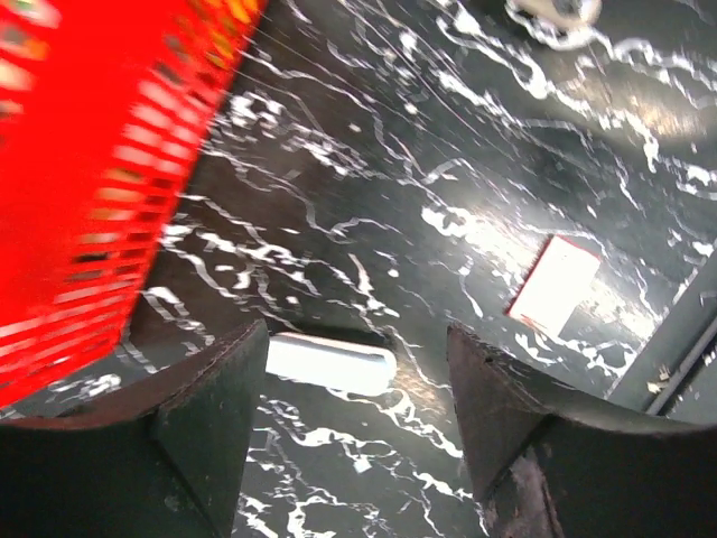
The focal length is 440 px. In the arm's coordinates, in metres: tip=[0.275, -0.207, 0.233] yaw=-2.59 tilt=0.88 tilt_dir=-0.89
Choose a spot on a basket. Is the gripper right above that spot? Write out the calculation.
Basket: pixel (110, 94)
Where the gripper would land: (395, 297)
Error right in the picture ≈ -0.158 m
Error up in the picture ≈ 0.122 m
Picture right, in the arm's axes = (cos(yaw), sin(yaw)) = (cos(-2.59), sin(-2.59)) = (-0.852, -0.524)
Picture up, in the arm's axes = (-sin(yaw), cos(yaw)) = (0.524, -0.852)
Move = error right · picture right + error up · picture up = -0.158 · (-0.852, -0.524) + 0.122 · (0.524, -0.852) = (0.199, -0.021) m
Goal = tip + move = (0.275, -0.207) + (0.199, -0.021) = (0.474, -0.228) m
Length of the move = √(0.199² + (-0.021)²) = 0.200 m
Lined up (within 0.02 m)? 0.200 ≥ 0.02, so no
